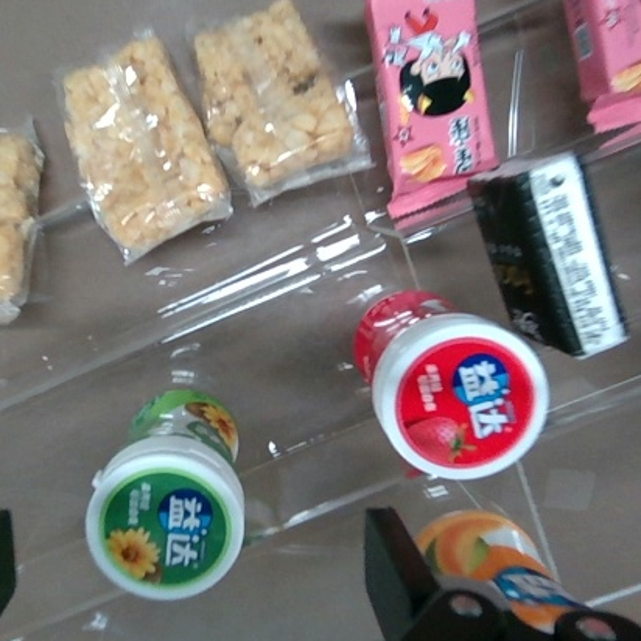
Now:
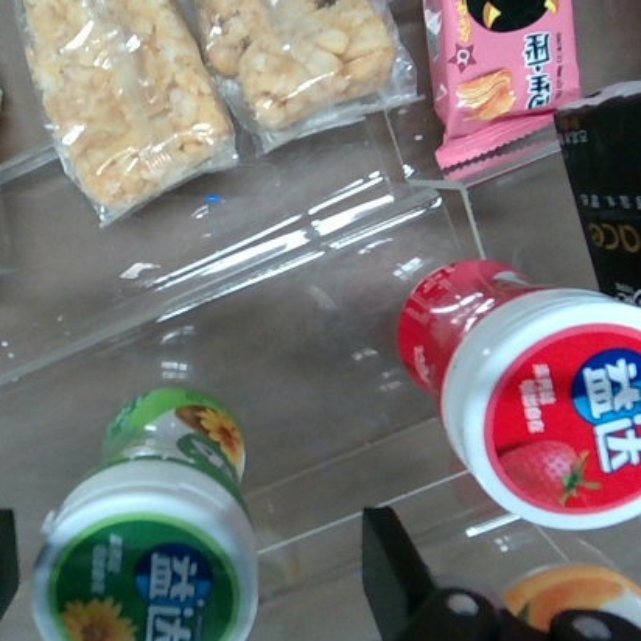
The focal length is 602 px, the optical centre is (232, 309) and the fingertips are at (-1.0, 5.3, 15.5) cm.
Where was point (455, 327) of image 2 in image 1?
[384, 340]
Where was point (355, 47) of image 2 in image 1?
[322, 127]
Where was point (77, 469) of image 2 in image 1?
[107, 453]
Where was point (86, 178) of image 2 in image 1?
[113, 226]
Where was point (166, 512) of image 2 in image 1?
[180, 467]
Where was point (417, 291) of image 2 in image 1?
[367, 315]
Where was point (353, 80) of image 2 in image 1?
[321, 152]
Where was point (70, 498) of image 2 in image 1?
[112, 461]
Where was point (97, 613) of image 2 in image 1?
[132, 539]
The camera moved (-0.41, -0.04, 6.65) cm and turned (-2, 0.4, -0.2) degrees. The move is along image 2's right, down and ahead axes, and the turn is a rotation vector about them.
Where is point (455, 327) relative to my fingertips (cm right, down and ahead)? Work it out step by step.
Same point in image 1: (384, 340)
Lens distortion: small
Without the rotation = (384, 340) rotated by (2, -0.4, 0.2) degrees = (379, 319)
Shift in x = 379 - 455 = -76 px
Pixels from centre = 379 - 232 = 147 px
Depth = (focal length * move right - pixels from centre * move ahead) / shift = (602 * (-0.41) - 147 * 6.65) / (-76) = (-246.82 - 977.55) / (-76) = -1224.37 / (-76) = 16.1 cm
Right of the camera = (x - centre x) * depth / focal length = (455 - 232) * 16.1 / 602 = 6.0 cm
Down from the camera = (y - centre y) * depth / focal length = (327 - 309) * 16.1 / 602 = 0.5 cm
Offset = (right, down, depth) - fingertips = (6.0, 0.5, 16.1) - (-1.0, 5.3, 15.5) = (7.0, -4.8, 0.6) cm
Would closing now pinch that exact spot? no
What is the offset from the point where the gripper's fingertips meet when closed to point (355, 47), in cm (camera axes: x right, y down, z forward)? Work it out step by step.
Same point in image 1: (322, 127)
Lens distortion: small
Without the rotation = (322, 127) rotated by (2, -0.4, 0.2) degrees = (319, 104)
Shift in y = 104 - 47 = 57 px
Pixels from centre = 104 - 309 = -205 px
Depth = (focal length * move down - pixels from centre * move ahead) / shift = (602 * (-0.04) - (-205) * 6.65) / 57 = (-24.08 - (-1363.25)) / 57 = 1339.17 / 57 = 23.5 cm
Right of the camera = (x - centre x) * depth / focal length = (355 - 232) * 23.5 / 602 = 4.8 cm
Down from the camera = (y - centre y) * depth / focal length = (47 - 309) * 23.5 / 602 = -10.2 cm
Offset = (right, down, depth) - fingertips = (4.8, -10.2, 23.5) - (-1.0, 5.3, 15.5) = (5.8, -15.5, 8.0) cm
Would closing now pinch that exact spot? no
